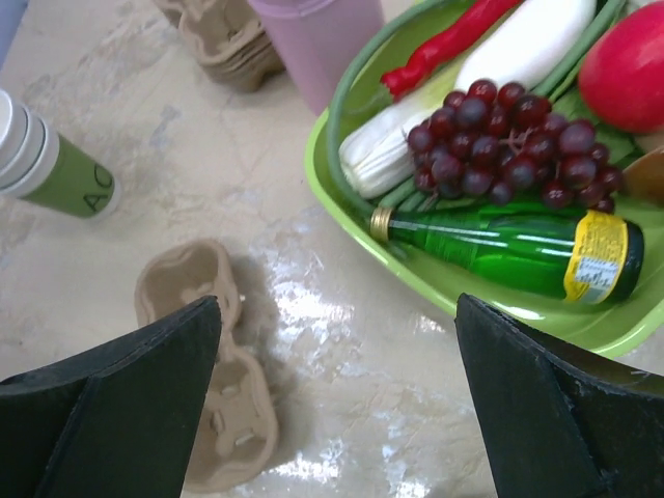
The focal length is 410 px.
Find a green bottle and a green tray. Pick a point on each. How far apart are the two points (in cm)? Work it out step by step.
Green bottle: pixel (579, 256), depth: about 26.2 cm
Green tray: pixel (609, 331), depth: about 25.6 cm
Difference across the image: about 5.0 cm
Depth difference = 26.2 - 25.6 = 0.6 cm
Straight-line distance = sqrt(difference across the image^2 + depth difference^2) = sqrt(5.0^2 + 0.6^2) = 5.0 cm
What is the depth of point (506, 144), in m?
0.279
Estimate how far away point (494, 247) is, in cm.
29.4
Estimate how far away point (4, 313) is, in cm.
48.2
